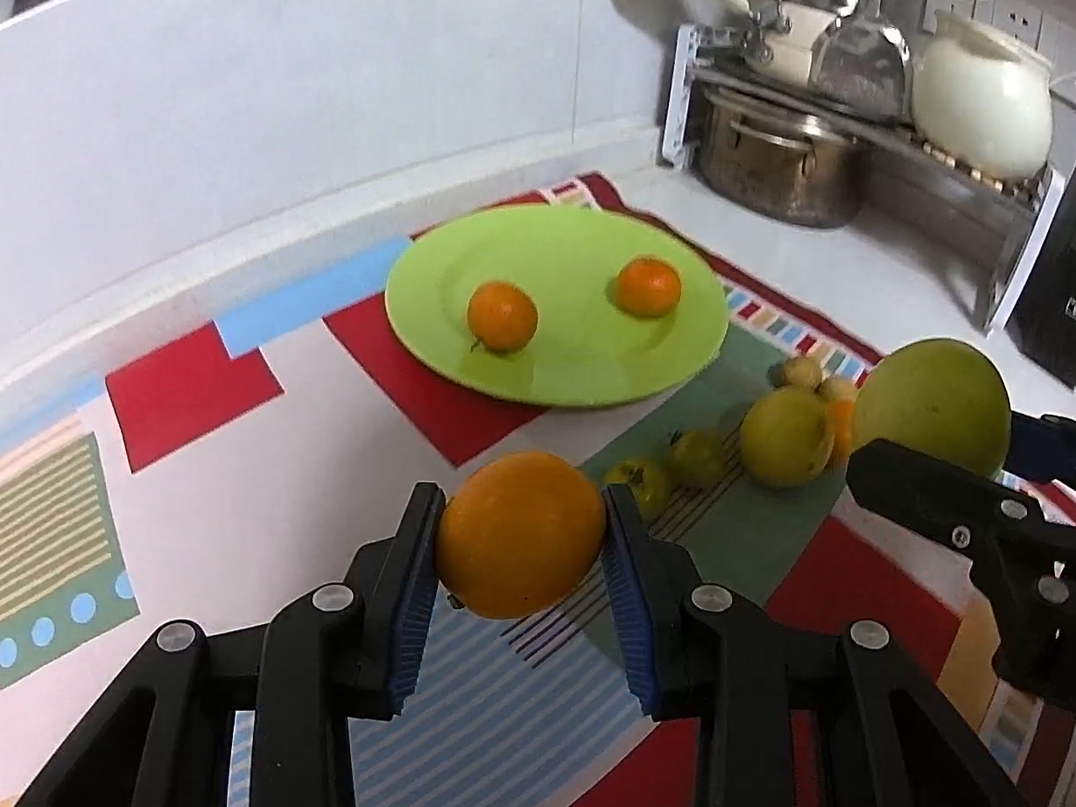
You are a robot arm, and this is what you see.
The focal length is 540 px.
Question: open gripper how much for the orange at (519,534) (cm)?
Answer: 3.0 centimeters

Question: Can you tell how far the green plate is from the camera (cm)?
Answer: 31.5 centimeters

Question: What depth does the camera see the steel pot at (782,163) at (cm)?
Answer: 44.2 centimeters

